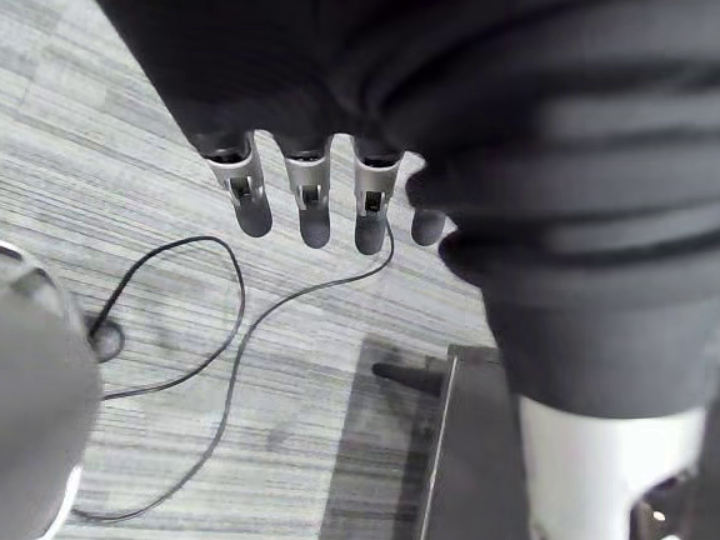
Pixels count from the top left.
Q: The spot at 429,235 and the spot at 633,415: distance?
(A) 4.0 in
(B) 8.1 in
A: A
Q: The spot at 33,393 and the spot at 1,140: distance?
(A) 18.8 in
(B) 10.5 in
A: A
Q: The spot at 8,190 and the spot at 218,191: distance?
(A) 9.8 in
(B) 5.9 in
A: A
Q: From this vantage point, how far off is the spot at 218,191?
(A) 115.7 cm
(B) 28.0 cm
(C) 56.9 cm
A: C
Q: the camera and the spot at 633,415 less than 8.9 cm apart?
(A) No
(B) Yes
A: B
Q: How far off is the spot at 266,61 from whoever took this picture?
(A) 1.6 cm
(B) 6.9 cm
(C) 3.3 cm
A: B
